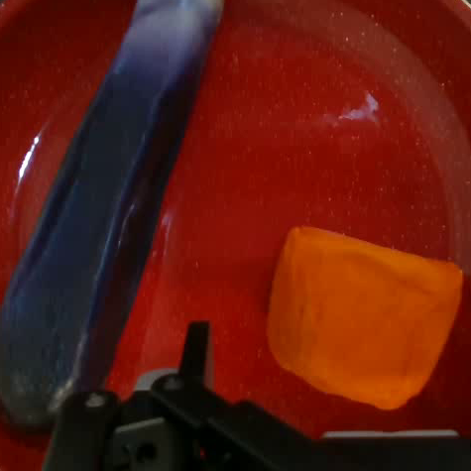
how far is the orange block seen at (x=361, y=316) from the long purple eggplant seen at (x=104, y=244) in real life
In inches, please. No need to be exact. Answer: ~4 inches
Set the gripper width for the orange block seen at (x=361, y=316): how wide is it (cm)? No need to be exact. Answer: ~6 centimeters
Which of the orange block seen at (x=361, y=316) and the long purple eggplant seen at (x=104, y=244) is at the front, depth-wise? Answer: the orange block
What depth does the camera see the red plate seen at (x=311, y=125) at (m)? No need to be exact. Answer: ~0.25 meters
